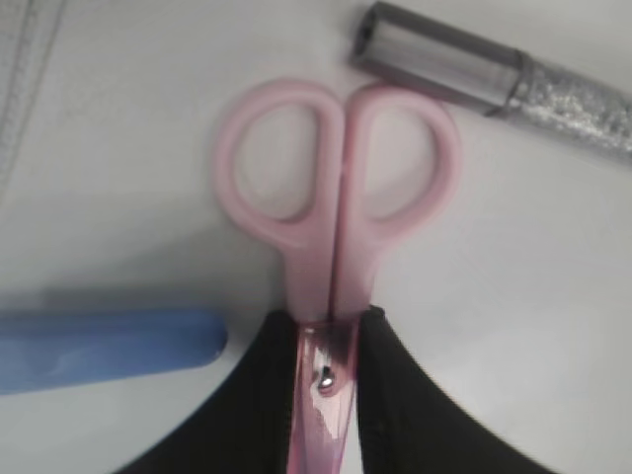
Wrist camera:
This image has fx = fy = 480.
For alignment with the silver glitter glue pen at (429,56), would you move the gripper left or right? Right.
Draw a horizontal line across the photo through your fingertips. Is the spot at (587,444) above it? No.
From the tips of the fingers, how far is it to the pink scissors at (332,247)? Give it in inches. About 1.2 in.
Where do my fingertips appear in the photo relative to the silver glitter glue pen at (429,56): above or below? Below.
